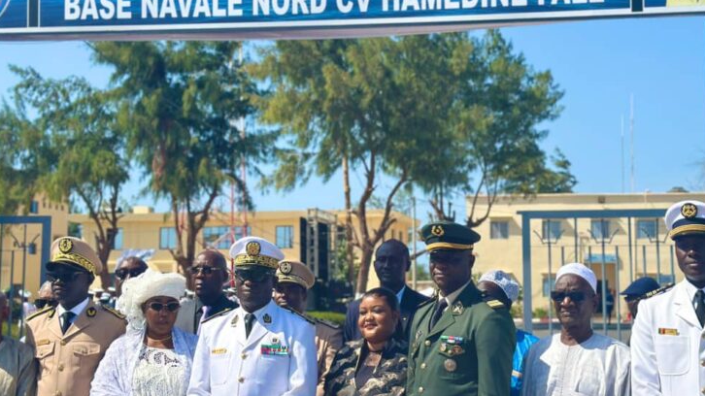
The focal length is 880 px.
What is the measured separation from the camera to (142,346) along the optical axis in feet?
16.2

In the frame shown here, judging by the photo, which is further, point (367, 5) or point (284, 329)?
point (367, 5)

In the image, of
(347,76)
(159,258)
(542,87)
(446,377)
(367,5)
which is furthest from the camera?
(159,258)

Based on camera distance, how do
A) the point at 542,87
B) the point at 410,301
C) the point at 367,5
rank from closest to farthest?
1. the point at 410,301
2. the point at 367,5
3. the point at 542,87

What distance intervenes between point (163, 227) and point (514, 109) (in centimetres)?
2273

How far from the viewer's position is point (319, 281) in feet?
83.1

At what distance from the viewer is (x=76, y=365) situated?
5.06m

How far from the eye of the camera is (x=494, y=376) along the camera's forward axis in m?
4.06

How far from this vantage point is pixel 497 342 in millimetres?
4133

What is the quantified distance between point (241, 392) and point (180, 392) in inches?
16.6

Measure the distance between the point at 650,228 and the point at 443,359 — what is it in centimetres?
496

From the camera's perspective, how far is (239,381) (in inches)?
183

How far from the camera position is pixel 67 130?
22.8m

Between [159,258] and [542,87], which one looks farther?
[159,258]

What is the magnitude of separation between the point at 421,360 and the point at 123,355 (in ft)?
5.57

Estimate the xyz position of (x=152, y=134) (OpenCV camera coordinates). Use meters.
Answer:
(-4.87, -1.55, 21.55)

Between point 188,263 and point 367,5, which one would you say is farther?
point 188,263

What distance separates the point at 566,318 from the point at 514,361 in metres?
0.59

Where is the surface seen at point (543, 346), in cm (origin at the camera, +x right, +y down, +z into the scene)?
(99, 77, 459)

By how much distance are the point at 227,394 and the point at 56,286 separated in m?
1.32

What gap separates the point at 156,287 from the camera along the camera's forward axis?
492 centimetres

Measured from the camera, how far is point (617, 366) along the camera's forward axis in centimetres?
436

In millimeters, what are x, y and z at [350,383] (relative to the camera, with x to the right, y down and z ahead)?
(-13, 969, 4607)
